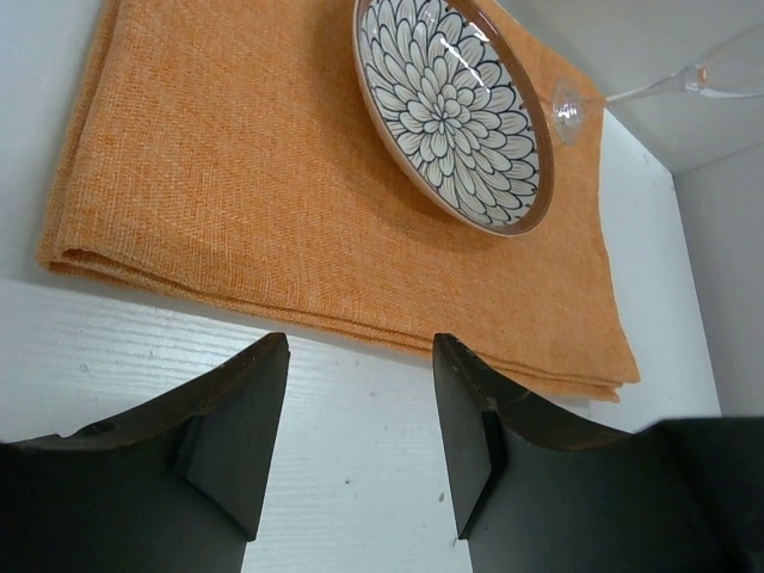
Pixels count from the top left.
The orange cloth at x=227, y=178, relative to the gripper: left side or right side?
From what I can see, left.
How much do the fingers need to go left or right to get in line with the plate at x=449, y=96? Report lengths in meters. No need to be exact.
Something like 0.06 m to the right.
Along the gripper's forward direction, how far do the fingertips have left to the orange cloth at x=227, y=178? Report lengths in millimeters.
Roughly 103 mm.
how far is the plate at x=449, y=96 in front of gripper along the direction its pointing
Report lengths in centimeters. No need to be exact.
27 cm.
